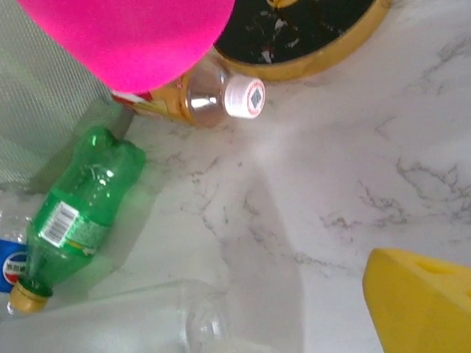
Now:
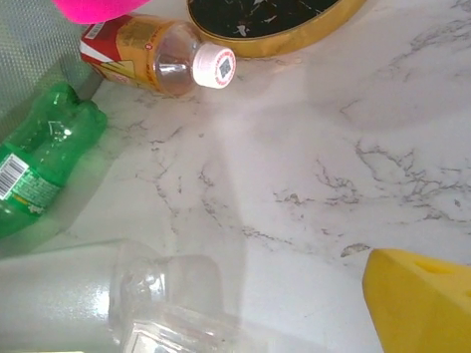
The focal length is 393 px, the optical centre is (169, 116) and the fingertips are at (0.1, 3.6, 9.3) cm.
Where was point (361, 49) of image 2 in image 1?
[389, 64]
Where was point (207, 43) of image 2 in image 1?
[236, 75]
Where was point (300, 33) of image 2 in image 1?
[324, 54]
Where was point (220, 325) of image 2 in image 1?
out of view
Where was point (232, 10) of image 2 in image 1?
[254, 36]
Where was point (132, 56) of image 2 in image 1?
[164, 95]
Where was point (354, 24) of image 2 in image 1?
[378, 39]
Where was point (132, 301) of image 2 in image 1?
[199, 340]
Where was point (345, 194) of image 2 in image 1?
[392, 215]
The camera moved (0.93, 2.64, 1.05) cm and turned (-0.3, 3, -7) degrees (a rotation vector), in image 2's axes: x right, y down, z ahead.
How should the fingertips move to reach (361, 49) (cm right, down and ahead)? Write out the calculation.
Same point in image 1: (389, 64)
Lens distortion: small
With the camera's turn undone = (389, 64) rotated by (0.3, -3, 7) degrees = (368, 89)
Shift in y = 89 - 49 = 40 px
Pixels from centre = 89 - 116 = -27 px
Depth = (focal length × move down - pixels from centre × move ahead) / shift = (393 × 2.64 - (-27) × 1.05) / 40 = (1037.52 - (-28.35)) / 40 = 1065.87 / 40 = 26.6 cm
Right of the camera ≈ 13.2 cm
Down from the camera ≈ -4.6 cm
Offset = (right, down, depth) - fingertips = (13.2, -4.6, 26.6) - (0.1, 3.6, 9.3) = (13.1, -8.2, 17.3) cm
Between the fingers? no
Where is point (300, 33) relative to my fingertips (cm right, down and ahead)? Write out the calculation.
Same point in image 1: (324, 54)
Lens distortion: small
With the camera's turn undone = (324, 54) rotated by (0.3, -3, 7) degrees = (307, 71)
Shift in y = 71 - 33 = 38 px
Pixels from centre = 71 - 116 = -45 px
Depth = (focal length × move down - pixels from centre × move ahead) / shift = (393 × 2.64 - (-45) × 1.05) / 38 = (1037.52 - (-47.25)) / 38 = 1084.77 / 38 = 28.5 cm
Right of the camera = (x - centre x) × depth / focal length = (300 - 169) × 28.5 / 393 = 9.5 cm
Down from the camera = (y - centre y) × depth / focal length = (33 - 116) × 28.5 / 393 = -6.0 cm
Offset = (right, down, depth) - fingertips = (9.5, -6.0, 28.5) - (0.1, 3.6, 9.3) = (9.4, -9.6, 19.2) cm
Between the fingers? no
